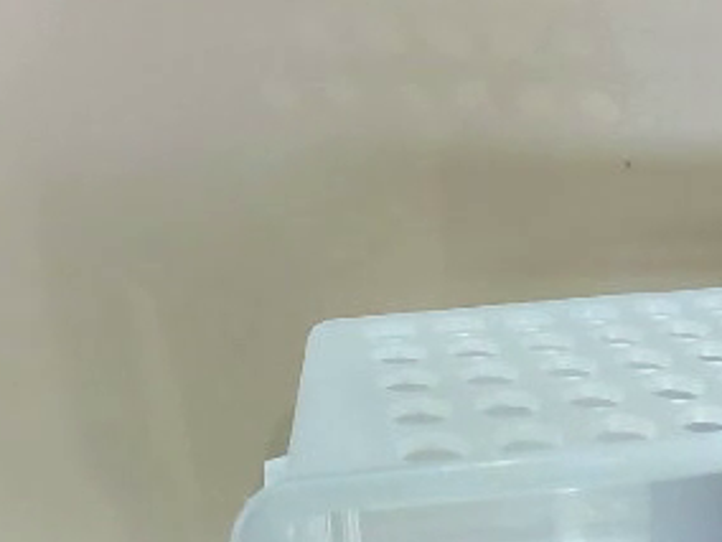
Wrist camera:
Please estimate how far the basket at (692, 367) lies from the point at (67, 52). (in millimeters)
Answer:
133 mm
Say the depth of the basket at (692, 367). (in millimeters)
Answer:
127 mm
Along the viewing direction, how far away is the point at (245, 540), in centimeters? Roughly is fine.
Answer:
10 cm
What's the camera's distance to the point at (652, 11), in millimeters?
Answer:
175 mm
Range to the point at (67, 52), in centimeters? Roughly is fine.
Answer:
18 cm
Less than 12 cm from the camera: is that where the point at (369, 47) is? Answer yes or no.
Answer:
no
